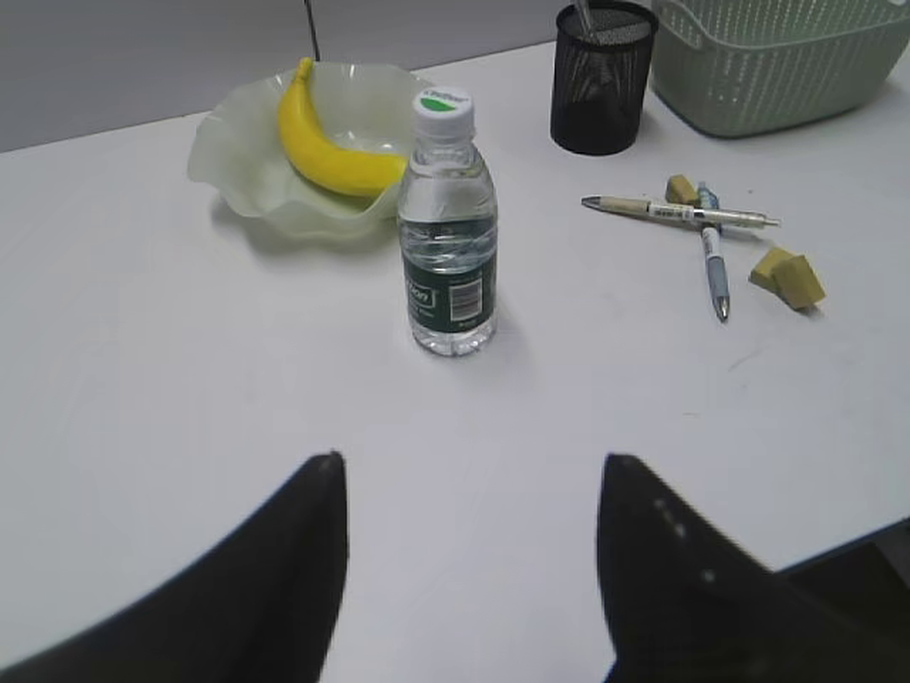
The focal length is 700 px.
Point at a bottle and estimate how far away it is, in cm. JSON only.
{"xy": [448, 242], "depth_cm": 38.4}
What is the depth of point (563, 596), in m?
0.35
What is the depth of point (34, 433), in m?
0.42
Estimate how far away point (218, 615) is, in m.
0.07
